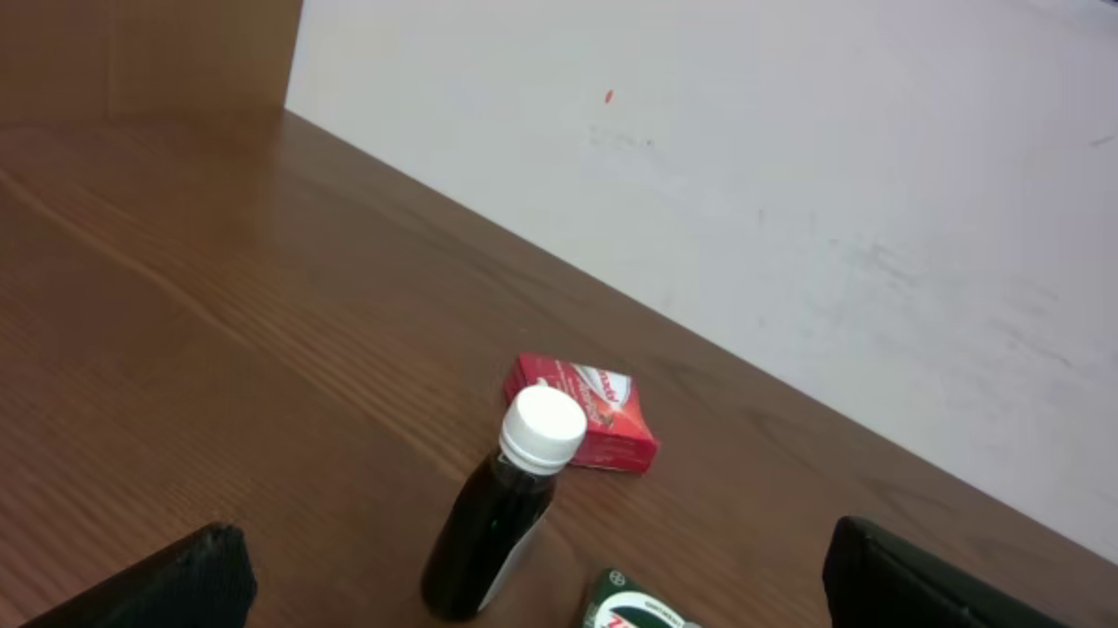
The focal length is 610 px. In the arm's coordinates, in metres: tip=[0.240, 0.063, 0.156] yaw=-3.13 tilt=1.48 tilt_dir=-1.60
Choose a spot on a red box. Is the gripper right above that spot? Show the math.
Red box: at (621, 445)
Spot straight below the gripper: below the image
Gap right in the image ≈ 0.124 m
Gap up in the image ≈ 0.222 m
Image right, in the arm's axes = (cos(yaw), sin(yaw)) = (cos(-3.13), sin(-3.13)) = (-1.000, -0.012)
Image up, in the arm's axes = (-sin(yaw), cos(yaw)) = (0.012, -1.000)
Move = gap right · image right + gap up · image up = 0.124 · (-1.000, -0.012) + 0.222 · (0.012, -1.000) = (-0.121, -0.223) m
Goal = tip + move = (0.240, 0.063) + (-0.121, -0.223) = (0.119, -0.160) m
Distance to move = √((-0.121)² + (-0.223)²) = 0.254 m
Lined up (within 0.02 m)? 0.254 ≥ 0.02, so no
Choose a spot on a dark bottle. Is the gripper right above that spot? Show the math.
Dark bottle: at (505, 498)
Spot straight below the gripper: below the image
Gap right in the image ≈ 0.030 m
Gap up in the image ≈ 0.100 m
Image right, in the arm's axes = (cos(yaw), sin(yaw)) = (cos(-3.13), sin(-3.13)) = (-1.000, -0.012)
Image up, in the arm's axes = (-sin(yaw), cos(yaw)) = (0.012, -1.000)
Move = gap right · image right + gap up · image up = 0.030 · (-1.000, -0.012) + 0.100 · (0.012, -1.000) = (-0.029, -0.100) m
Goal = tip + move = (0.240, 0.063) + (-0.029, -0.100) = (0.211, -0.037) m
Distance to move = √((-0.029)² + (-0.100)²) = 0.104 m
Lined up (within 0.02 m)? 0.104 ≥ 0.02, so no
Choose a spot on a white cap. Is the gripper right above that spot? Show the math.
White cap: at (543, 430)
Spot straight below the gripper: below the image
Gap right in the image ≈ 0.031 m
Gap up in the image ≈ 0.104 m
Image right, in the arm's axes = (cos(yaw), sin(yaw)) = (cos(-3.13), sin(-3.13)) = (-1.000, -0.012)
Image up, in the arm's axes = (-sin(yaw), cos(yaw)) = (0.012, -1.000)
Move = gap right · image right + gap up · image up = 0.031 · (-1.000, -0.012) + 0.104 · (0.012, -1.000) = (-0.030, -0.104) m
Goal = tip + move = (0.240, 0.063) + (-0.030, -0.104) = (0.210, -0.041) m
Distance to move = √((-0.030)² + (-0.104)²) = 0.108 m
Lined up (within 0.02 m)? 0.108 ≥ 0.02, so no
